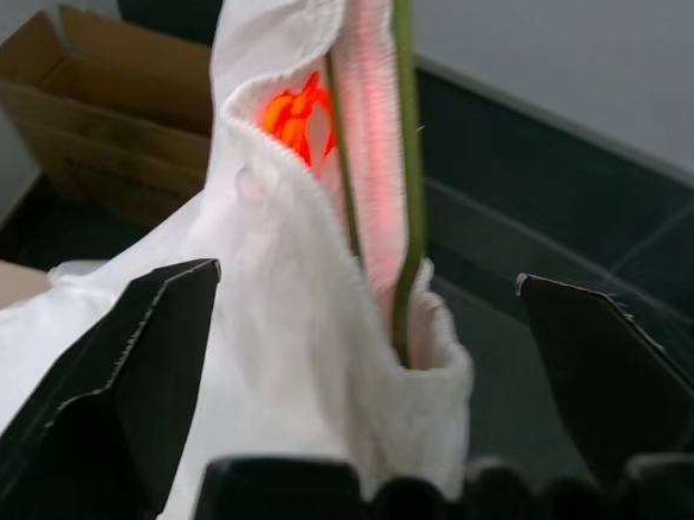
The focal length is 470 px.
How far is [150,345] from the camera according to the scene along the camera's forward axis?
69 millimetres

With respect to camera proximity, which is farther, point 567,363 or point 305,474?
point 567,363

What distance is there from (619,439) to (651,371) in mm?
13

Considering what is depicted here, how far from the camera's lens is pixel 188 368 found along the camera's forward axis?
83 mm

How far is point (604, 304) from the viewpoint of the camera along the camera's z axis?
0.260ft

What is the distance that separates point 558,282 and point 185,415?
7.4 centimetres

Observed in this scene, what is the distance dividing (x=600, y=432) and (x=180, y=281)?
75 mm

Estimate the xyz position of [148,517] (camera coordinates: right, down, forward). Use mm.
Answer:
(-30, 38, 69)

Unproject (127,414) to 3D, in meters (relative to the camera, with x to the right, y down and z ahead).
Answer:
(-0.029, 0.021, 0.062)

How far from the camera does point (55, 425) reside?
0.06m

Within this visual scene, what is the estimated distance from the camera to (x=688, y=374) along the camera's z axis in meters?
0.06

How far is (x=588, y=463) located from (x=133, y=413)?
73 millimetres

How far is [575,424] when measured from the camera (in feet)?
0.28

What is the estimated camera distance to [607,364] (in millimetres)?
77

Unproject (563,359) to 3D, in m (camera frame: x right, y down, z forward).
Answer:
(0.041, 0.019, 0.090)

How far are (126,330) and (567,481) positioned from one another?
0.06 metres

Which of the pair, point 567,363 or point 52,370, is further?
point 567,363

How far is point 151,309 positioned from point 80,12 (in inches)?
39.82

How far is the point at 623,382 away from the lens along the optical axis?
0.07 m

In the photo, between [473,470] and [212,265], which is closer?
[473,470]

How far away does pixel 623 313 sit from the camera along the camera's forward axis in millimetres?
76
